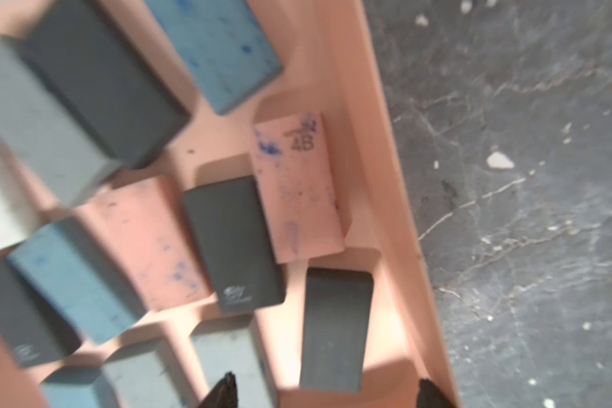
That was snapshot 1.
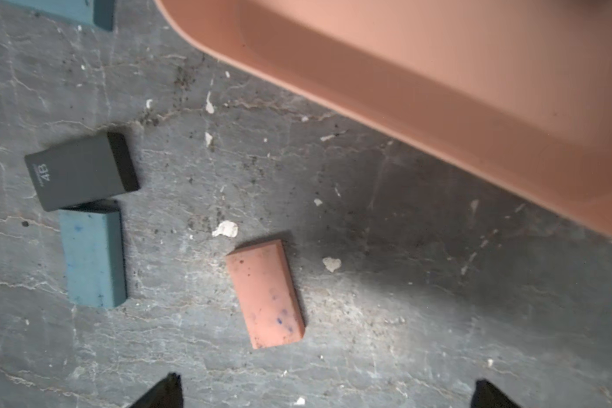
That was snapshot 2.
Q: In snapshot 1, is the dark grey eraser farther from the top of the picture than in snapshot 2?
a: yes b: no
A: a
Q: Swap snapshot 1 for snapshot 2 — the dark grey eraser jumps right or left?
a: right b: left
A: b
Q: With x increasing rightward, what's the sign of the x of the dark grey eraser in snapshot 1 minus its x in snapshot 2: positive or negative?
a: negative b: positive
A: b
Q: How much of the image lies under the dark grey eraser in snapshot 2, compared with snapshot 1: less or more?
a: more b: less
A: a
